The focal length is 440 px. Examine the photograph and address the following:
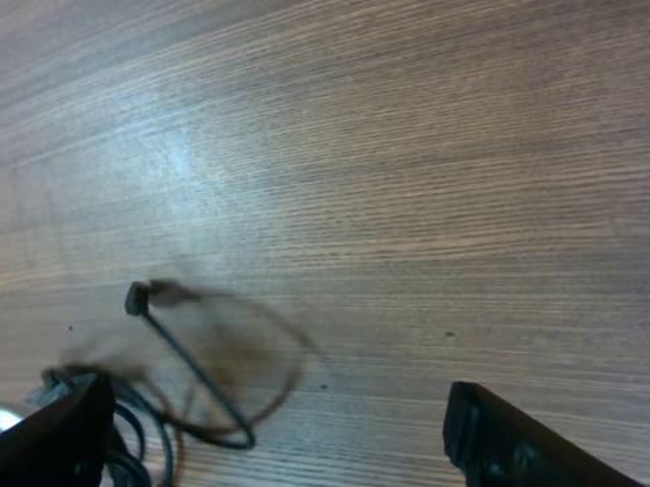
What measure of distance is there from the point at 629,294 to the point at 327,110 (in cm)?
17.9

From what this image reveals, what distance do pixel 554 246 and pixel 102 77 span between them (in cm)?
30.4

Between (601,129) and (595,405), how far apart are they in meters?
0.138

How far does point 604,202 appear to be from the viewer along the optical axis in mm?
221

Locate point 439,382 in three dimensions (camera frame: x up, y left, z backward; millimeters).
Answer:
(-79, -65, -257)

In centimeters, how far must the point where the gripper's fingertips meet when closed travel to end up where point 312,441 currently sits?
21.5

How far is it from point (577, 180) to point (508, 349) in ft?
0.306

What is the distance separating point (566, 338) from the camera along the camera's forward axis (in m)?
0.235

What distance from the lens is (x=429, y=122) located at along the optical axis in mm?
239

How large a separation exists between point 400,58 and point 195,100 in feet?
0.426

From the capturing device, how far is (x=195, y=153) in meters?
0.282

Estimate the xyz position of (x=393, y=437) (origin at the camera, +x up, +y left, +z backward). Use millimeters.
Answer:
(-118, -41, -270)

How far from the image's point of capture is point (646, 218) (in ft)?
0.714

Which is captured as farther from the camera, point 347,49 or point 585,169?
point 347,49

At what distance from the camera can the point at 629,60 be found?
0.210m

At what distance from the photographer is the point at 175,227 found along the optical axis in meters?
0.295

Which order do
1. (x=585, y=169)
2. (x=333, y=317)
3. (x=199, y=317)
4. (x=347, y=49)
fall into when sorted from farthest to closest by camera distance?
1. (x=199, y=317)
2. (x=333, y=317)
3. (x=347, y=49)
4. (x=585, y=169)

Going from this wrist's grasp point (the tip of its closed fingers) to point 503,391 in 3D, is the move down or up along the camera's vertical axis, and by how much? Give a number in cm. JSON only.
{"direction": "down", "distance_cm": 4.6}

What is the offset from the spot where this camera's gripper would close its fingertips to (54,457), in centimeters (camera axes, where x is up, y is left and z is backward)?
(-0.1, 3.5, 2.7)

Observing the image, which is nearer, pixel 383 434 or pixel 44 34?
pixel 383 434

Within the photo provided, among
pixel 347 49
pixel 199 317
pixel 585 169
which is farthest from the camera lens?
pixel 199 317

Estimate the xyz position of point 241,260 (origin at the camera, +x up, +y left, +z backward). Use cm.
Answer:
(-1.1, 5.5, -28.4)

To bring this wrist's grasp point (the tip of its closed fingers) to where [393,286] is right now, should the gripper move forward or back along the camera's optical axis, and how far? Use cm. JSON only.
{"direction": "forward", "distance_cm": 16.3}

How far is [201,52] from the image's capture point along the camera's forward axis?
10.66 inches

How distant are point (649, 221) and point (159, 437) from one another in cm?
34.0

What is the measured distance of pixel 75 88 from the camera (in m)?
0.304

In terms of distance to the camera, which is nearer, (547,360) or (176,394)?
(547,360)
